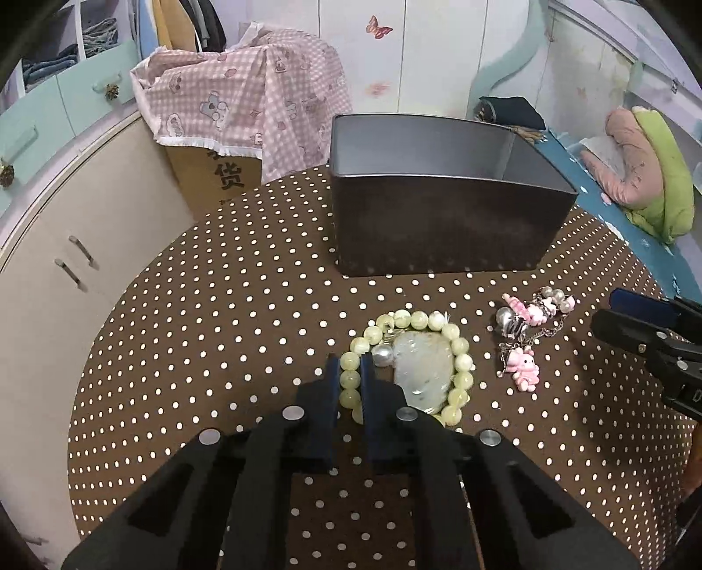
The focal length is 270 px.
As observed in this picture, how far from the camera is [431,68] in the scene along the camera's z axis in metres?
0.969

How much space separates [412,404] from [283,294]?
0.095 meters

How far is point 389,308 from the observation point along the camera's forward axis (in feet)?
0.491

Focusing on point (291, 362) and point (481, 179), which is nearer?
point (481, 179)

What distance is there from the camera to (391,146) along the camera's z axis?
0.593 ft

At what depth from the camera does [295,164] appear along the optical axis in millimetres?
668

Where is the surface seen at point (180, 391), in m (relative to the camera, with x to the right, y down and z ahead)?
(-0.095, 0.054, 0.122)

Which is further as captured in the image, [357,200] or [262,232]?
[262,232]

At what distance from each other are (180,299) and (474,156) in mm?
246

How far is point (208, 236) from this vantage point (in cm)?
19.2

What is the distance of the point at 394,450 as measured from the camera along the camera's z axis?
66 mm

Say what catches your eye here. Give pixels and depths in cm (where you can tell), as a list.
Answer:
- pale green bead bracelet (455, 346)
- jade pendant (423, 368): 12.1 cm
- brown polka-dot table (219, 329): 14.5 cm
- dark grey box (438, 209): 12.3 cm

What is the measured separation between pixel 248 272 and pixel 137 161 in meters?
0.796

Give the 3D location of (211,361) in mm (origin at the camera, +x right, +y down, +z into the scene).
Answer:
(-78, 37, 133)

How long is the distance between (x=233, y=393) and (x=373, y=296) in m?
0.094

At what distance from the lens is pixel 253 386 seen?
0.412ft

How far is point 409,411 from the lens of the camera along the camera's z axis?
79 mm

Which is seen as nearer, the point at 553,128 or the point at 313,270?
the point at 313,270
